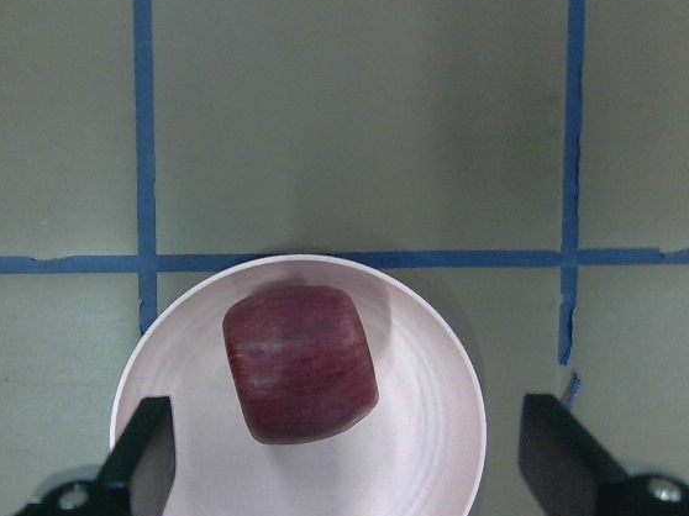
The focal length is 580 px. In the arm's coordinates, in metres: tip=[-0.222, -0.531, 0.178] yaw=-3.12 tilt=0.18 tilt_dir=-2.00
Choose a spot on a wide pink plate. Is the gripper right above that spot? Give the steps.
Wide pink plate: at (374, 499)
Spot straight below the gripper: (320, 356)
Offset right in the picture ≈ 0.036 m
Offset up in the picture ≈ -0.096 m
Picture right, in the arm's axes = (cos(yaw), sin(yaw)) = (cos(-3.12), sin(-3.12)) = (-1.000, -0.022)
Picture up, in the arm's axes = (-sin(yaw), cos(yaw)) = (0.022, -1.000)
Move = offset right × picture right + offset up × picture up = 0.036 × (-1.000, -0.022) + (-0.096) × (0.022, -1.000) = (-0.038, 0.095) m
Target = tip + move = (-0.222, -0.531) + (-0.038, 0.095) = (-0.260, -0.436) m
Distance to move = √((-0.038)² + 0.095²) = 0.102 m
Lined up (within 0.02 m)? 0.102 ≥ 0.02, so no
